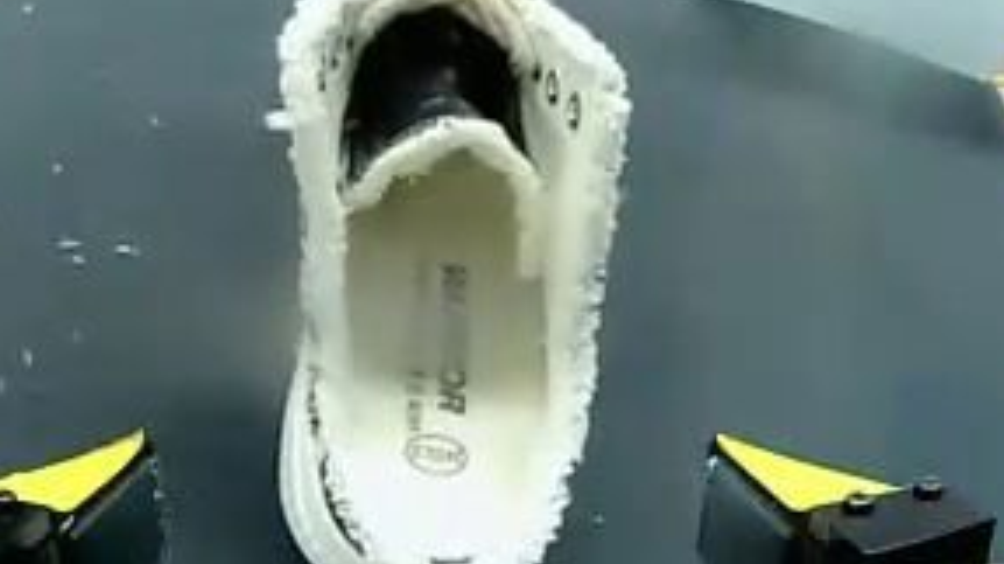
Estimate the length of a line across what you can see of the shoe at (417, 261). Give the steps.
Physical size ~ 7.5 cm
Edge pixels: (302, 248), (604, 282)
Size in pixels = sqrt((604 - 302)**2 + (282 - 248)**2) = 304 px
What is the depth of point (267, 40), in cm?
31.4
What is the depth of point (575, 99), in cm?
19.3
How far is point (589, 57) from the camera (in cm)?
18.8
